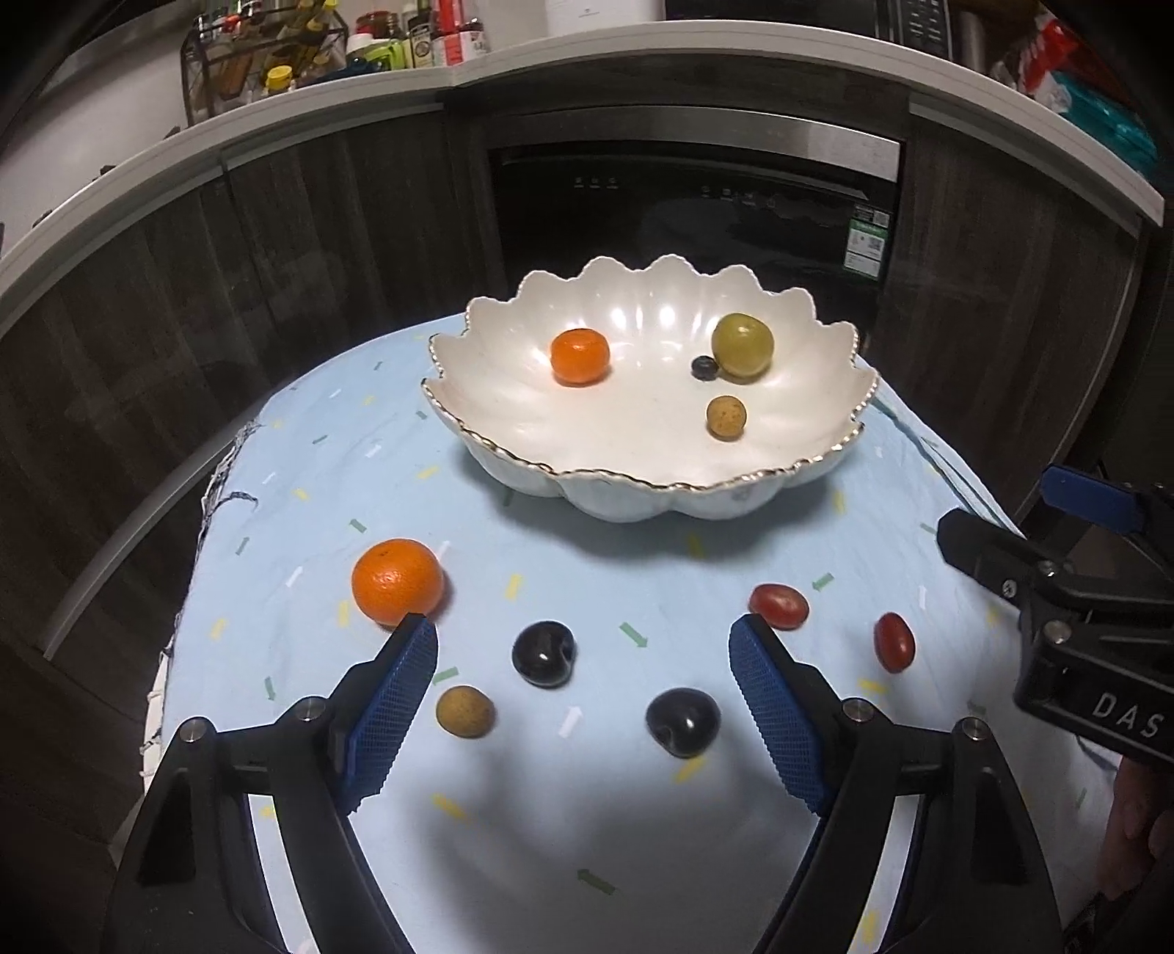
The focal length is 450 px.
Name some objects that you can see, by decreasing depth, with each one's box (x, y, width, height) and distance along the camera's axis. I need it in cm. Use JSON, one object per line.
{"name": "black built-in oven", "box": [485, 106, 415, 229], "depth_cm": 37.7}
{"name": "green round fruit", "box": [711, 313, 63, 66], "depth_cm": 29.3}
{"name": "white scalloped bowl", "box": [422, 255, 456, 267], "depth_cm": 28.5}
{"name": "red cherry tomato", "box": [748, 583, 61, 47], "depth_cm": 18.9}
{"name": "black plum", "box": [511, 620, 65, 68], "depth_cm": 17.8}
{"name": "red cherry tomato", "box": [874, 612, 42, 62], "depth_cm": 16.6}
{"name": "black plum", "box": [646, 688, 75, 71], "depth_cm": 15.1}

